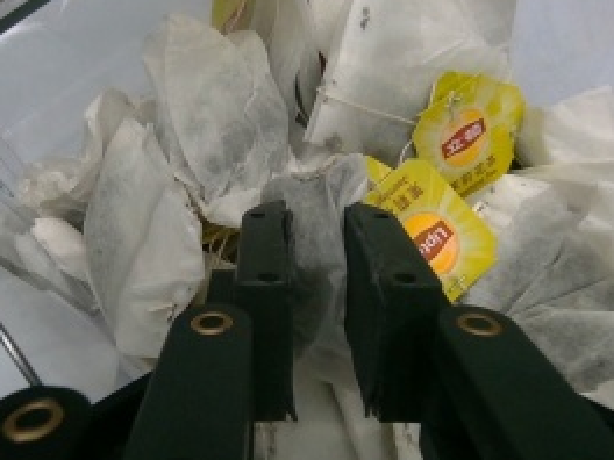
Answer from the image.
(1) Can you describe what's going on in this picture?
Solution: A dark gripper reaches into a pile of pale, translucent tea bags, with one bag between its jaws. A couple of bright yellow paper tags stand out among the bags, and thin strings are visible too.
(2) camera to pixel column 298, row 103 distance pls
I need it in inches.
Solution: Depth: 5.2 inches.
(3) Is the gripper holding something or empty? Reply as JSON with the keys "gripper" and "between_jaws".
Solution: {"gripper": "holding something", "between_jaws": "a tea bag"}
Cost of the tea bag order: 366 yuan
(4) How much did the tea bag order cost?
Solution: 366 yuan
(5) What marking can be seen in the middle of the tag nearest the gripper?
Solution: It has an orange-yellow circle with a red label bearing the white word "Lipton".
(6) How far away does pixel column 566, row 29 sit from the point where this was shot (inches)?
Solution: Maybe 8.6 inches.
